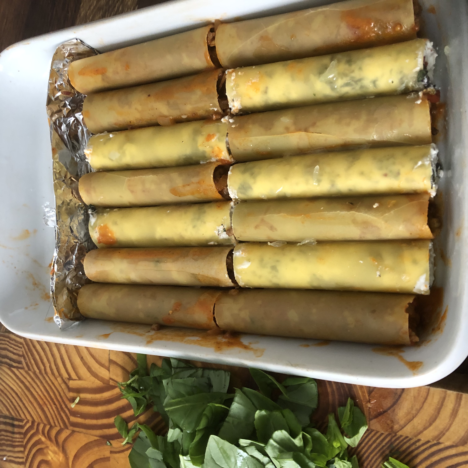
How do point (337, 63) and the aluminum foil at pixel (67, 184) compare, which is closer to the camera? point (337, 63)
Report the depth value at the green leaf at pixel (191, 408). roughly 283 millimetres
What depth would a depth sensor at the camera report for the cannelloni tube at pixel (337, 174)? roughly 274 millimetres
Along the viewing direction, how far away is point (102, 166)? roughly 340 millimetres
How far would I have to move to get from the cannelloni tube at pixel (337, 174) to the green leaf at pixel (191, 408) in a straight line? roughly 139 millimetres
